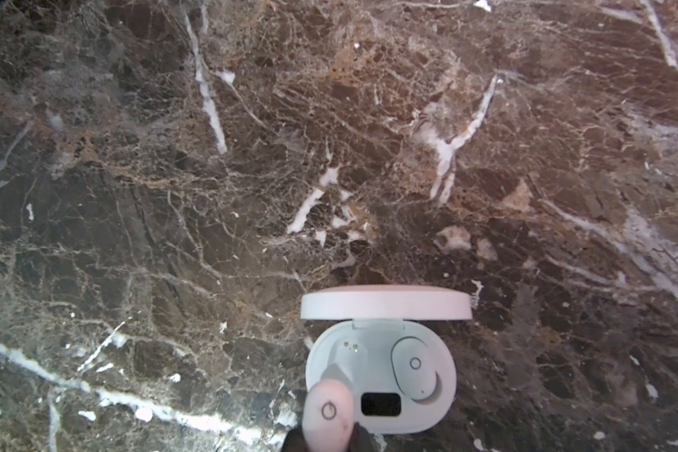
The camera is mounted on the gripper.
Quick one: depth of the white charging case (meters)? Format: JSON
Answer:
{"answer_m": 0.127}
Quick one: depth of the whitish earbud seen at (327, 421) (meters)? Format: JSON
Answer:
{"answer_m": 0.086}
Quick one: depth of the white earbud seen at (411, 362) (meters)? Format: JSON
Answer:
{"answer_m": 0.120}
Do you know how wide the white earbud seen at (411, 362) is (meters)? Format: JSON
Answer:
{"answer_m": 0.015}
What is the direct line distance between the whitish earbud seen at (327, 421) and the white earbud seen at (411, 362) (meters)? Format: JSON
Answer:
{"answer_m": 0.047}
